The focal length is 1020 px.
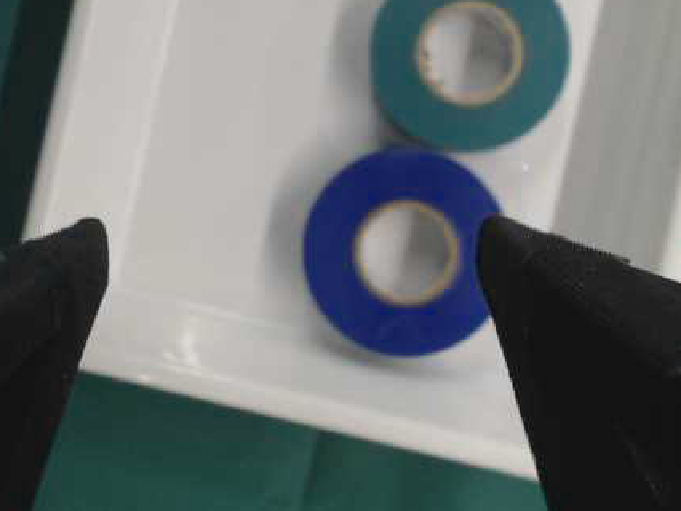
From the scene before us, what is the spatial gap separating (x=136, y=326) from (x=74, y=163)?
0.07m

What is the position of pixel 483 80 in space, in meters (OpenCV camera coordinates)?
(0.053, -0.064, 0.375)

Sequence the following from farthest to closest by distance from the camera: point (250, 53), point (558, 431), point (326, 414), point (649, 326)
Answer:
point (250, 53) → point (326, 414) → point (558, 431) → point (649, 326)

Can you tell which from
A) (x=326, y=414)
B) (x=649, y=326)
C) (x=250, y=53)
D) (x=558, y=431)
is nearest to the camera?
(x=649, y=326)

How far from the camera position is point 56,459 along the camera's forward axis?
0.39 m

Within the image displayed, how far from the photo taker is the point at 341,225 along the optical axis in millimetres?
369

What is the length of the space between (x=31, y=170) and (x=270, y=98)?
9.7cm

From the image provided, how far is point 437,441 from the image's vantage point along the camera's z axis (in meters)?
0.35

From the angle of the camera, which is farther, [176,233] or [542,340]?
[176,233]

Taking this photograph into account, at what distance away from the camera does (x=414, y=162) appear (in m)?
0.37

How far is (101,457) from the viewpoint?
0.39 meters

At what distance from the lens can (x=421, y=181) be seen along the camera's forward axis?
36.8 cm

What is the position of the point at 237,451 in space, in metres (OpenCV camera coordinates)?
(-0.039, 0.075, 0.391)

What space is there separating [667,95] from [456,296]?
0.336 feet

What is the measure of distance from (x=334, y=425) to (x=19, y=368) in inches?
8.57

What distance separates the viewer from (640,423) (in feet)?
0.35

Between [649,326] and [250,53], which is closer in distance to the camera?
[649,326]

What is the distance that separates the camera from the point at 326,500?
39.1 cm

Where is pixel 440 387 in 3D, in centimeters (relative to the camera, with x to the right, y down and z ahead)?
(3.7, 4.9, 38.4)

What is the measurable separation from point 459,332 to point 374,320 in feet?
0.10

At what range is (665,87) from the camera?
0.36 meters

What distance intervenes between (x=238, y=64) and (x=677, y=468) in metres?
0.31

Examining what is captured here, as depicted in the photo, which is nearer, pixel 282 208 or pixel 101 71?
pixel 101 71
